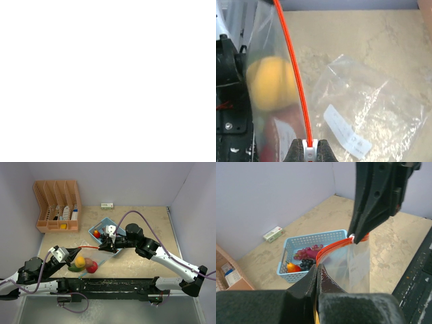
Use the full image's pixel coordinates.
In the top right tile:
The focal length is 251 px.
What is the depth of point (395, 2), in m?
0.689
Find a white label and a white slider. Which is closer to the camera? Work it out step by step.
White label: pixel (350, 133), depth ~ 48.6 cm
White slider: pixel (308, 149), depth ~ 12.4 cm
Comparison: 12.4 < 48.6
Closer to the camera: white slider
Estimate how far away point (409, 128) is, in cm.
49.0
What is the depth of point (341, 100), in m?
0.525
